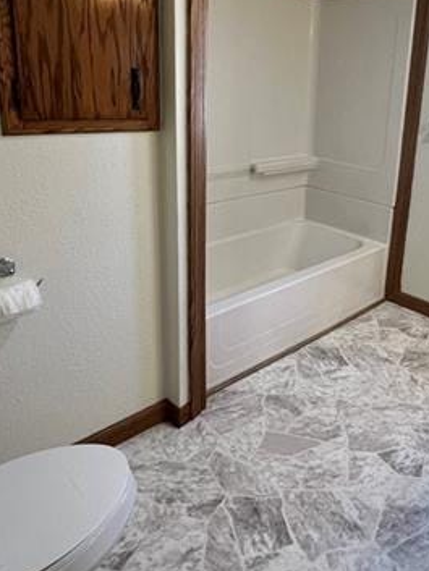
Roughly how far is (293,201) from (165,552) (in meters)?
2.25

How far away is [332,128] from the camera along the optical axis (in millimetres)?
3000

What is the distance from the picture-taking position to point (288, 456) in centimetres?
194

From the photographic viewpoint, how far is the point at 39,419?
1.82 meters

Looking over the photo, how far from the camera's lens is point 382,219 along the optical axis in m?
2.86

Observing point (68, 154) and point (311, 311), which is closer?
point (68, 154)

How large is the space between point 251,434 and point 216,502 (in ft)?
1.10

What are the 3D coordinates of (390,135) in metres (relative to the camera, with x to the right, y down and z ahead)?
(1.05, -0.90, 2.66)

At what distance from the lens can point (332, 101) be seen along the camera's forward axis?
2.94 m

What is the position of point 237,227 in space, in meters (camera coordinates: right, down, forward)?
(0.17, -0.38, 3.07)

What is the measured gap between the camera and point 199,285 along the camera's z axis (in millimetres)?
1914

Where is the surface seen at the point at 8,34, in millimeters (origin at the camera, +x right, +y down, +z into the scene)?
(-537, -684, 1359)

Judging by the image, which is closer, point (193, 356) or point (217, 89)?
point (193, 356)

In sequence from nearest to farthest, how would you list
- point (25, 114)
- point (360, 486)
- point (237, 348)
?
point (25, 114) < point (360, 486) < point (237, 348)

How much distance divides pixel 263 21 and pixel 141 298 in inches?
72.4

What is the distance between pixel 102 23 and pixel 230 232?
1705 mm

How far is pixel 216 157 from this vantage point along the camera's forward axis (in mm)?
2804

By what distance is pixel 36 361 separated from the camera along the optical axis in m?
1.74

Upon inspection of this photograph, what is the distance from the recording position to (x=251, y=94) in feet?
9.20

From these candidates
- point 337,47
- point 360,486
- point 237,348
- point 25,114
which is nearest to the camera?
point 25,114

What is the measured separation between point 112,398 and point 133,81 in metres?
1.13

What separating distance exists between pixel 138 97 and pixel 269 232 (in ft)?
5.65

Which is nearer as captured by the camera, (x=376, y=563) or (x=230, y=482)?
(x=376, y=563)
